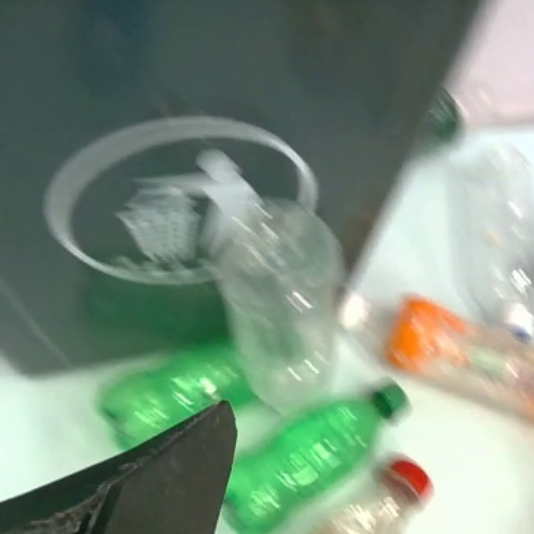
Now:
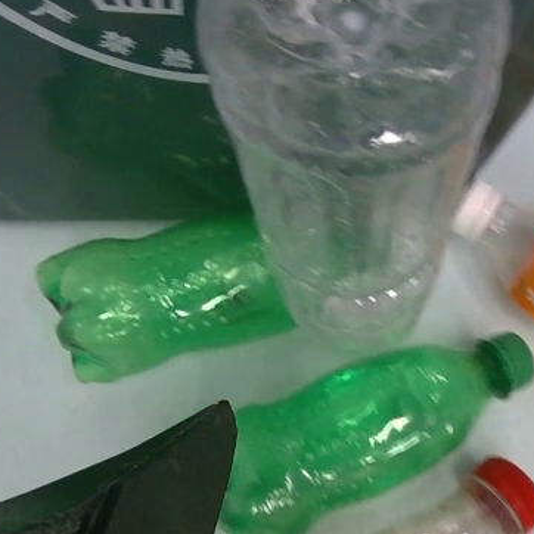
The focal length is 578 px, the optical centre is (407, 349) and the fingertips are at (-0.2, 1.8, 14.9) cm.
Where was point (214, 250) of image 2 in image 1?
[204, 366]
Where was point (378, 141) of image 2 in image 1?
[290, 296]
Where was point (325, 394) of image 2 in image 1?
[284, 437]
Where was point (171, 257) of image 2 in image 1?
[180, 374]
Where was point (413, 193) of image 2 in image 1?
[312, 316]
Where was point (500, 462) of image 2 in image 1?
[398, 460]
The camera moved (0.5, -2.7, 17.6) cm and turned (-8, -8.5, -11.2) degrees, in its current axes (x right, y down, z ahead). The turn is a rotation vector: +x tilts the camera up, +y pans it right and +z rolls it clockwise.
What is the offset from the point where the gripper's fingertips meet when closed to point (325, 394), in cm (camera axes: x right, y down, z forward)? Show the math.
In image 1: (284, 437)
Lens distortion: small
With the camera's turn undone = (284, 437) rotated by (8, 8.5, 11.2) degrees = (365, 338)
Disparity in y = 338 − 394 = -56 px
Pixels from centre = 338 − 349 = -11 px
Depth = (focal length × move down − pixels from centre × move ahead) / disparity = (578 × (-2.7) − (-11) × 17.6) / (-56) = (-1560.6 − (-193.6)) / (-56) = -1367 / (-56) = 24.4 cm
Right of the camera = (x − centre x) × depth / focal length = (325 − 407) × 24.4 / 578 = -3.5 cm
Down from the camera = (y − centre y) × depth / focal length = (394 − 349) × 24.4 / 578 = 1.9 cm
Offset = (right, down, depth) − fingertips = (-3.5, 1.9, 24.4) − (-0.2, 1.8, 14.9) = (-3.3, 0.1, 9.5) cm
Between the fingers? no
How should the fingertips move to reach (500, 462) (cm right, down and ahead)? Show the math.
In image 1: (398, 460)
Lens distortion: small
With the camera's turn undone = (398, 460) rotated by (8, 8.5, 11.2) degrees = (470, 383)
Disparity in y = 383 − 462 = -79 px
Pixels from centre = 383 − 349 = 34 px
Depth = (focal length × move down − pixels from centre × move ahead) / disparity = (578 × (-2.7) − 34 × 17.6) / (-79) = (-1560.6 − 598.4) / (-79) = -2159 / (-79) = 27.3 cm
Right of the camera = (x − centre x) × depth / focal length = (500 − 407) × 27.3 / 578 = 4.4 cm
Down from the camera = (y − centre y) × depth / focal length = (462 − 349) × 27.3 / 578 = 5.3 cm
Offset = (right, down, depth) − fingertips = (4.4, 5.3, 27.3) − (-0.2, 1.8, 14.9) = (4.6, 3.5, 12.4) cm
Between the fingers? no
